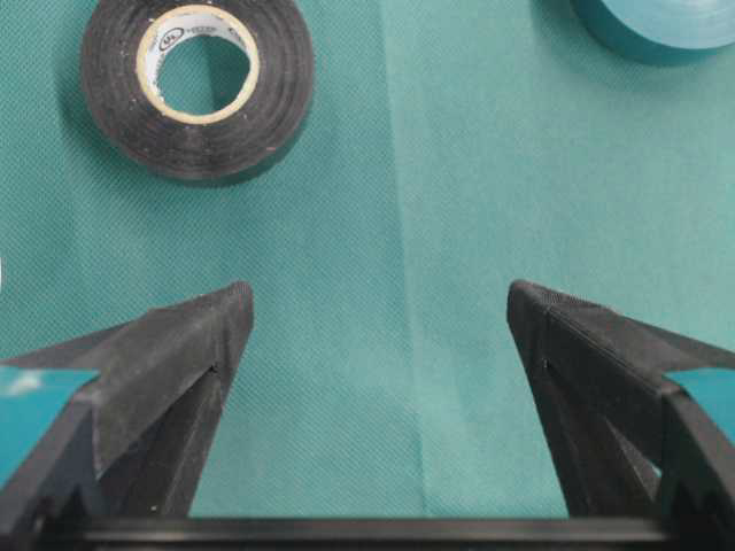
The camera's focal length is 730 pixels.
Which sits further from the lens, the surface at 23,390 or the black roll at 198,90? -> Checking the black roll at 198,90 against the surface at 23,390, the farther from the camera turns out to be the black roll at 198,90.
Which sits further from the lens, the surface at 343,79 or the surface at 159,441? -> Checking the surface at 159,441 against the surface at 343,79, the farther from the camera turns out to be the surface at 343,79.
How far is the surface at 323,369 from me, looking through this camera? -> The camera sees the surface at 323,369 at a depth of 237 mm.
From the camera's point of view, is the surface at 250,456 more than 100 mm away? -> yes
I'd like the distance from the camera to the surface at 210,46. -> The surface at 210,46 sits 239 mm from the camera.
Work out how far the surface at 524,134 is from the camera's viewpoint. -> From the lens, the surface at 524,134 is about 246 mm away.
Let me check the distance from the black roll at 198,90 to the surface at 323,369. -> The real-world distance between the black roll at 198,90 and the surface at 323,369 is approximately 100 mm.
